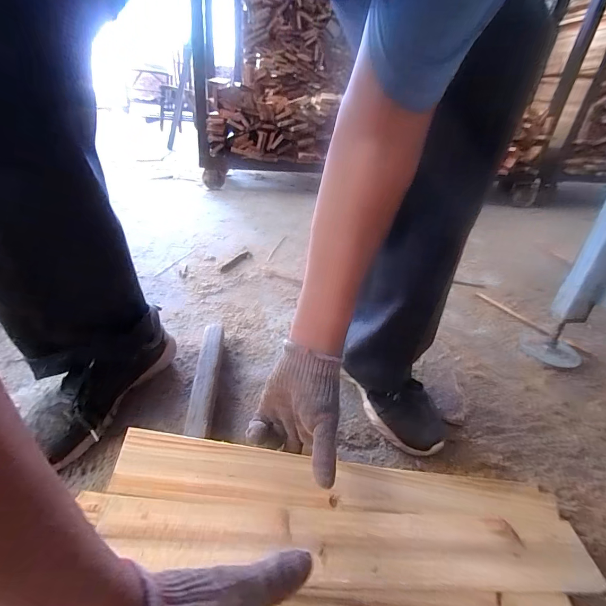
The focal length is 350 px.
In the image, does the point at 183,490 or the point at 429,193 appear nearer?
the point at 183,490

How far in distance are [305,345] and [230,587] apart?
212mm

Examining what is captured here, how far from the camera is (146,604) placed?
18.3cm

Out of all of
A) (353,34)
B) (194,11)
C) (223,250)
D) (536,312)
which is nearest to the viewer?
(536,312)

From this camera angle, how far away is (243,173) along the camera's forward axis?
2008 millimetres

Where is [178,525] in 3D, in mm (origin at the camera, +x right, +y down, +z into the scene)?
(-116, 207, 322)

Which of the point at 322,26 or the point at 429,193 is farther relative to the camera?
the point at 322,26

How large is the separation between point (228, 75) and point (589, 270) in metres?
2.442

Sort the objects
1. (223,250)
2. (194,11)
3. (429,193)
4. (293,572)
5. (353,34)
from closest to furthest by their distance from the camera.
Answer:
1. (293,572)
2. (429,193)
3. (223,250)
4. (194,11)
5. (353,34)

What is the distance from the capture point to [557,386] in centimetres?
63.9

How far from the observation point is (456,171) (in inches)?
14.84

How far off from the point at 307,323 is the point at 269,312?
433 millimetres

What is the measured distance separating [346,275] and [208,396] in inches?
11.86

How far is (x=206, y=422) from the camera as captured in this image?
18.57 inches

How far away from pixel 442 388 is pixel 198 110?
4.996 feet

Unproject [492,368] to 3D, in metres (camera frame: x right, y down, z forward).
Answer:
(0.374, 0.128, 0.682)

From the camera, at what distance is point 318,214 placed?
0.344m

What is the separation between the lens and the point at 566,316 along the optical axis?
0.667 metres

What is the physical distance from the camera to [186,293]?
845 millimetres

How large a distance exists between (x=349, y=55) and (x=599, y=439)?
7.626ft

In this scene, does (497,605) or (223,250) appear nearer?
(497,605)

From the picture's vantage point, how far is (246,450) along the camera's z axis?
39.2 cm

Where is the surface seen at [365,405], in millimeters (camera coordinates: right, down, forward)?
(101, 166, 560)
